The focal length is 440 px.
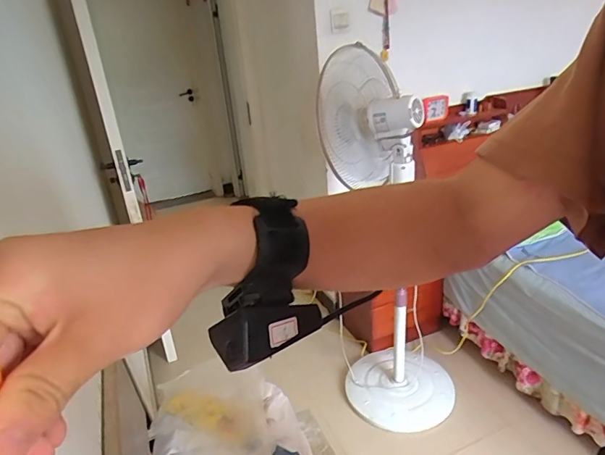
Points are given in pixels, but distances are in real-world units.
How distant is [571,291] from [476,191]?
146.5cm

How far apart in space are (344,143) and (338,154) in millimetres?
42

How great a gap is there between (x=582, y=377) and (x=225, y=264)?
1.656 m

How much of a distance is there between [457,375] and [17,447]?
196.8 centimetres

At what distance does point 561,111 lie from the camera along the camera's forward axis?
0.285 meters

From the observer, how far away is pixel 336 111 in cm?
144.6

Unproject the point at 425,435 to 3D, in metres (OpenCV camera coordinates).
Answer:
(0.469, 0.789, 1.659)

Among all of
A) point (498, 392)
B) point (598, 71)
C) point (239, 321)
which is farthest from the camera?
point (498, 392)

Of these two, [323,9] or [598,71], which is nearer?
[598,71]

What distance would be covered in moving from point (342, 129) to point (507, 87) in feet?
4.222

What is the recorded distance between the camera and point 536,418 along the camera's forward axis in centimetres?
169.8

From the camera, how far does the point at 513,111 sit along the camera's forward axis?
229.2 centimetres

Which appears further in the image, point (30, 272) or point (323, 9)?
point (323, 9)

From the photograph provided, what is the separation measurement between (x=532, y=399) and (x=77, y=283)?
1929 mm

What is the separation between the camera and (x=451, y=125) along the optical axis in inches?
83.33

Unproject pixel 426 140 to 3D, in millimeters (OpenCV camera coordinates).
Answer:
(592, -416, 2080)

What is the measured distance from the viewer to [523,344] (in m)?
1.689

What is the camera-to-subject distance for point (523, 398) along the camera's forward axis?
1.724m

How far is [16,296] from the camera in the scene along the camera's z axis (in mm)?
174

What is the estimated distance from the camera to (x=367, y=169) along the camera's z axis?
61.79 inches

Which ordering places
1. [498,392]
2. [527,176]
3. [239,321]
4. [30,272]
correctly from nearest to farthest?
[30,272]
[239,321]
[527,176]
[498,392]

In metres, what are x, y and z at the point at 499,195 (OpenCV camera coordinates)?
(0.144, -0.024, 0.319)
